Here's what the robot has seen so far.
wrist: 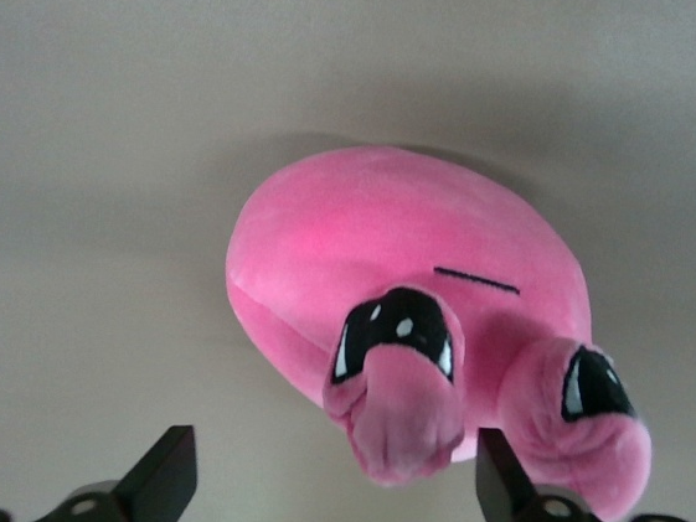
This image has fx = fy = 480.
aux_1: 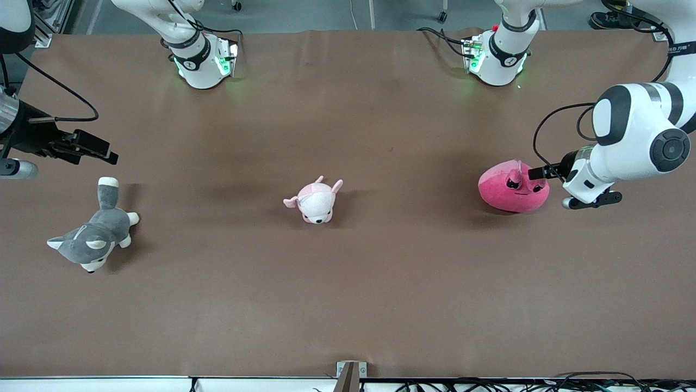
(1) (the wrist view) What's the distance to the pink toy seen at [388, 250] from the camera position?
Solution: The camera is 7.1 inches from the pink toy seen at [388, 250].
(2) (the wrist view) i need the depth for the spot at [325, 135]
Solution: 11.2 inches or so.
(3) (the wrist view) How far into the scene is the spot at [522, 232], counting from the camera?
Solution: Roughly 7.8 inches from the viewpoint.
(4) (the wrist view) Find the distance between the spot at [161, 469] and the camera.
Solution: The spot at [161, 469] sits about 5.1 inches away.
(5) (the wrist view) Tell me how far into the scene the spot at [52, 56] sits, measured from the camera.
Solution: Around 10.8 inches.
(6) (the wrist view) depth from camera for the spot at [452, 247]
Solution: 7.1 inches, roughly.
